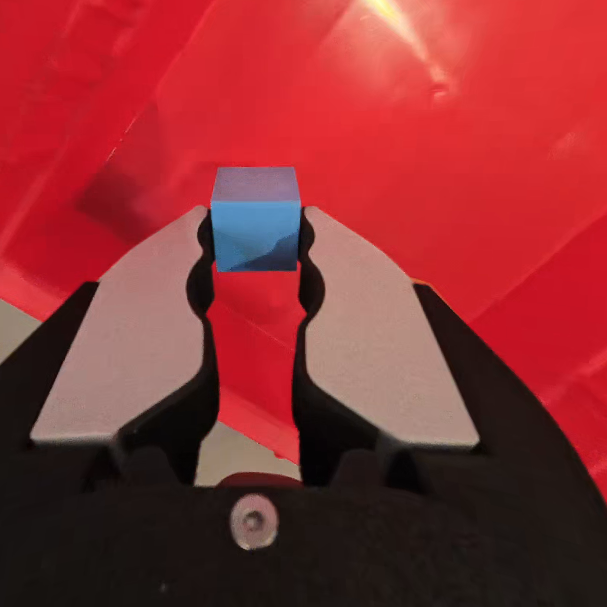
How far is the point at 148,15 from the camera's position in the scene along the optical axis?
0.312 feet

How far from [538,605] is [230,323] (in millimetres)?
153

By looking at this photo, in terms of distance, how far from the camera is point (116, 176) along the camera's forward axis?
0.510 feet

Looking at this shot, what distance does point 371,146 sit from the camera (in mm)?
165

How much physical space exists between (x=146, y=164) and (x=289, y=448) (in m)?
0.133

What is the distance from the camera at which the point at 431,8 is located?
141 millimetres

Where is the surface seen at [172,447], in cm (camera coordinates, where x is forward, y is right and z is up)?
(7.3, -2.4, -2.4)

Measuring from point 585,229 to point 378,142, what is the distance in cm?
10.6

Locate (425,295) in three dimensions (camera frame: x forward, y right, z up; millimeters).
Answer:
(95, 27, 3)

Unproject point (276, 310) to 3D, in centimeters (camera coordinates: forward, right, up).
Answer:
(20.3, -1.5, -0.2)

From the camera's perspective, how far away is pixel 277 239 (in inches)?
4.60

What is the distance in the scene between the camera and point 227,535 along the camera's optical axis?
0.052 meters

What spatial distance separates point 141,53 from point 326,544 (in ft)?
0.423

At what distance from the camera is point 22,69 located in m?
0.067

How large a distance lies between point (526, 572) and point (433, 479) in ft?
0.044

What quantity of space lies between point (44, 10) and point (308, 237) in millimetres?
78

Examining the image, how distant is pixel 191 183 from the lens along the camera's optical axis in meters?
0.163

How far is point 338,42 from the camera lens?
0.142 metres
